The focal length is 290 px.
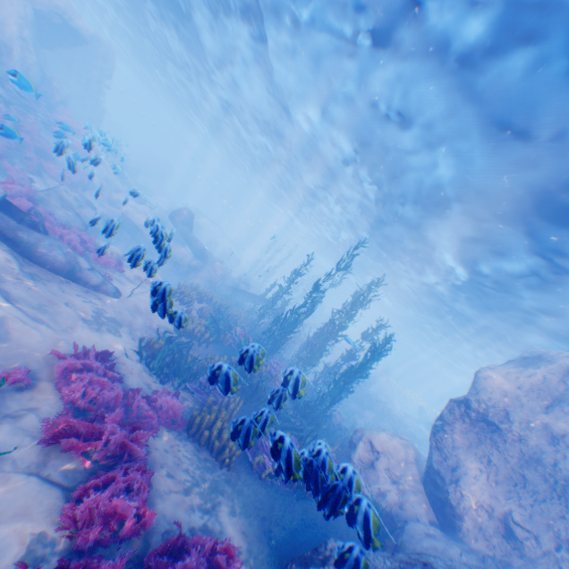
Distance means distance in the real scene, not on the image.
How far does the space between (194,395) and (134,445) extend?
416 cm

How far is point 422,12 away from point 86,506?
1293 cm

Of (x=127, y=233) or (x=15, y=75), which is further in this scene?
(x=127, y=233)

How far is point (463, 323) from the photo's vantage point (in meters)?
26.3

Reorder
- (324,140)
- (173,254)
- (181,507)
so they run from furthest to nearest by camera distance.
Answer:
1. (173,254)
2. (324,140)
3. (181,507)

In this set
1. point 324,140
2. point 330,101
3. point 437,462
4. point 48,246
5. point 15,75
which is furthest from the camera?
point 324,140

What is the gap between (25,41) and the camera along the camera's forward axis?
55.6ft

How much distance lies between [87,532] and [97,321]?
6.23 meters

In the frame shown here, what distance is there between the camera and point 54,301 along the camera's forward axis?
315 inches

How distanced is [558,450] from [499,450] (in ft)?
5.13

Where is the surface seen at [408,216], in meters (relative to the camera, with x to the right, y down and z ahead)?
(7.69, -4.25, 17.74)

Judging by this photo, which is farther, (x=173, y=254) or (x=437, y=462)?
(x=173, y=254)

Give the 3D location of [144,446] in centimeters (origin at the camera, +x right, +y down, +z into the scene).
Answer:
(-255, 296, 522)

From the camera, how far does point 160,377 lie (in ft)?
28.6

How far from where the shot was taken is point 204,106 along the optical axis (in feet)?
106

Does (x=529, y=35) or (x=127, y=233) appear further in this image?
(x=127, y=233)

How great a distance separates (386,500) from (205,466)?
6.16m

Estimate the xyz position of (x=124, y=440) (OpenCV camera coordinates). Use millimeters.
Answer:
(-2839, 2776, 5096)

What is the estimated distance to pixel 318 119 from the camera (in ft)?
53.8

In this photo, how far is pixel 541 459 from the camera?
8.90 m

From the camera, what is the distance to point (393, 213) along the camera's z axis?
19.0m

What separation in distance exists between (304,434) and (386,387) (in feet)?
107

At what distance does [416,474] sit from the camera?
9.80 meters
